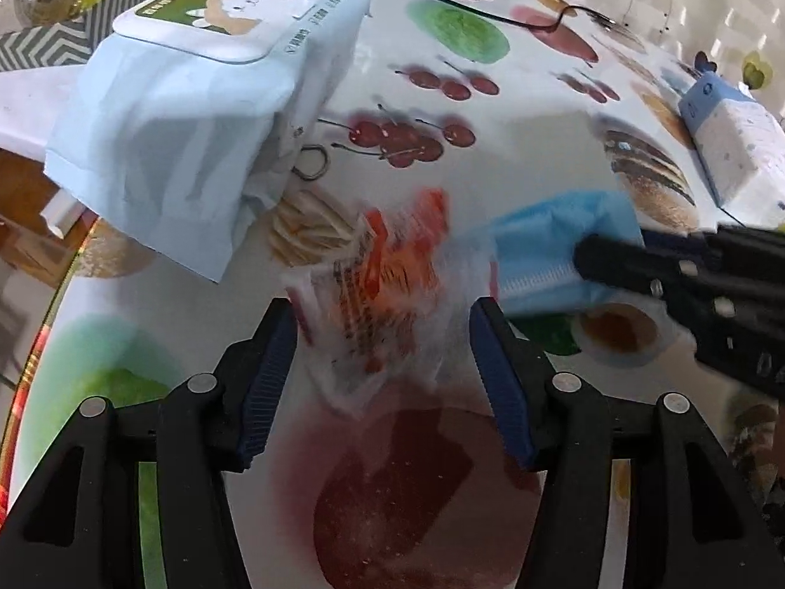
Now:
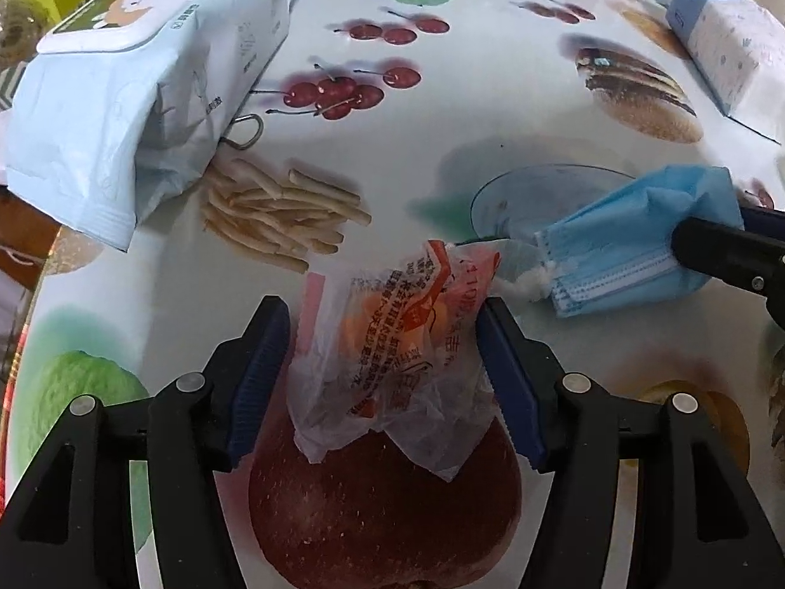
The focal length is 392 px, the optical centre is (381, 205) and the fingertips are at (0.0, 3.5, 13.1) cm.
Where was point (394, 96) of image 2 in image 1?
[452, 154]
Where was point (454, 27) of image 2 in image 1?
[503, 90]
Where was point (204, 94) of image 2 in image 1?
[292, 123]
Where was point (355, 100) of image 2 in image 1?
[418, 151]
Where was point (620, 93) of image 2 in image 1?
[638, 179]
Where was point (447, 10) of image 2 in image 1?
[496, 71]
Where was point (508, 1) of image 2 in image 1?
[548, 71]
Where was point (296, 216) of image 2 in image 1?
[362, 258]
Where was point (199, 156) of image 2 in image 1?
[276, 185]
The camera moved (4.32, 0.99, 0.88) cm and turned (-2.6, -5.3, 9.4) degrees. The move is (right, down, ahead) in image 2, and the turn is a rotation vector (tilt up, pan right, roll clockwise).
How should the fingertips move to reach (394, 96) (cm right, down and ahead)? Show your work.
In image 1: (452, 154)
Lens distortion: small
Without the rotation = (452, 154) rotated by (2.6, 5.3, -9.4) degrees = (480, 120)
Parallax in x = 480 - 394 = 86 px
Pixels from centre = 480 - 381 = 99 px
Depth = (focal length * move right - pixels from centre * move ahead) / parallax = (392 * 4.32 - 99 * 0.88) / 86 = (1693.44 - 87.12) / 86 = 1606.32 / 86 = 18.7 cm
Right of the camera = (x - centre x) * depth / focal length = (394 - 381) * 18.7 / 392 = 0.6 cm
Down from the camera = (y - centre y) * depth / focal length = (96 - 205) * 18.7 / 392 = -5.2 cm
From the fingertips = (right, down, depth) - fingertips = (0.6, -5.2, 18.7) - (0.0, 3.5, 13.1) = (0.6, -8.7, 5.6) cm
If I closed now, would that point be between the fingertips? no
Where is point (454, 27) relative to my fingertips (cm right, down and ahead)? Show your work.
In image 1: (503, 90)
Lens distortion: large, but it has little effect on this depth
Without the rotation = (503, 90) rotated by (2.6, 5.3, -9.4) degrees = (523, 44)
Parallax in x = 523 - 454 = 69 px
Pixels from centre = 523 - 381 = 142 px
Depth = (focal length * move right - pixels from centre * move ahead) / parallax = (392 * 4.32 - 142 * 0.88) / 69 = (1693.44 - 124.96) / 69 = 1568.48 / 69 = 22.7 cm
Right of the camera ≈ 4.6 cm
Down from the camera ≈ -11.3 cm
From the fingertips = (right, down, depth) - fingertips = (4.6, -11.3, 22.7) - (0.0, 3.5, 13.1) = (4.6, -14.8, 9.6) cm
If I closed now, would that point be between the fingertips? no
